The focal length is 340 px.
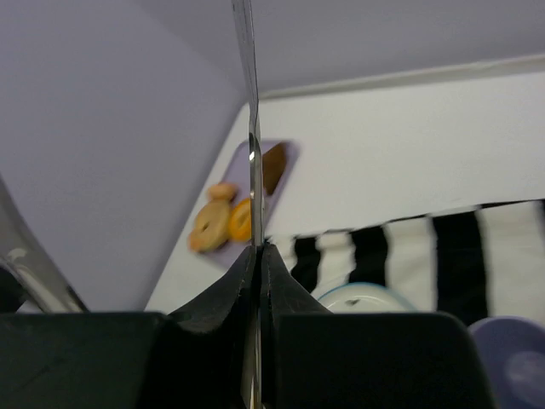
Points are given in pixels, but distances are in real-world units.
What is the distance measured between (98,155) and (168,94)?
22.7 cm

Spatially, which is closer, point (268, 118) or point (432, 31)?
point (432, 31)

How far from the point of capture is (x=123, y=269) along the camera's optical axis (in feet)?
2.789

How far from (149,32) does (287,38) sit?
35.4 cm

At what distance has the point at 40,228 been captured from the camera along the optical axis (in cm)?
72.6

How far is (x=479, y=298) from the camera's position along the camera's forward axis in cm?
36.5

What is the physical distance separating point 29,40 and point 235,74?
0.455 meters

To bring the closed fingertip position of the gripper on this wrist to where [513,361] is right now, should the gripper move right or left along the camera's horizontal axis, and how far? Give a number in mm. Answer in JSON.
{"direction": "right", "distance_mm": 236}

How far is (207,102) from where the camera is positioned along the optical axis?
0.910 metres

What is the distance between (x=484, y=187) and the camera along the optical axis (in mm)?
419

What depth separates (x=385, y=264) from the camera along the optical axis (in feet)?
1.494

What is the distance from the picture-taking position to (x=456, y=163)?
0.458 metres

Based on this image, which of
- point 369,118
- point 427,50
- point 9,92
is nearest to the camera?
point 427,50

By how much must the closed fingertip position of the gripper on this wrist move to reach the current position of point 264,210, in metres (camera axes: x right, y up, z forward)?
(-0.015, 0.013, 0.533)

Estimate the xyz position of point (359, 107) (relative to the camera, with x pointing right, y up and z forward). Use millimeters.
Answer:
(162, 188, 638)

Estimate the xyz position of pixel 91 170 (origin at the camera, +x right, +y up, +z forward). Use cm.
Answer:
(-41.9, 8.3, 76.6)

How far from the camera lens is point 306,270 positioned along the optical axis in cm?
54.7

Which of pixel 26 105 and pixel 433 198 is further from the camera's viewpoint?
pixel 26 105

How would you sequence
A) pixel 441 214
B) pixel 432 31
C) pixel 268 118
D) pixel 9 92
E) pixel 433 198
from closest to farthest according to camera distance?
pixel 441 214
pixel 433 198
pixel 432 31
pixel 9 92
pixel 268 118

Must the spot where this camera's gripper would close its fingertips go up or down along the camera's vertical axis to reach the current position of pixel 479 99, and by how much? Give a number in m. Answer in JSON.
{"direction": "up", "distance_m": 0.173}

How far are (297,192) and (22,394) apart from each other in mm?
630

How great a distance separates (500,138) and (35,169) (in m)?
0.841

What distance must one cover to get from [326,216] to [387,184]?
0.375ft

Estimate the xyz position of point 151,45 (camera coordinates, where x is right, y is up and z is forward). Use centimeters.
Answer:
(-29.4, 38.5, 79.7)

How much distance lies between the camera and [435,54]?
537 mm

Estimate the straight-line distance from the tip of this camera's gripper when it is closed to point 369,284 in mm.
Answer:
336
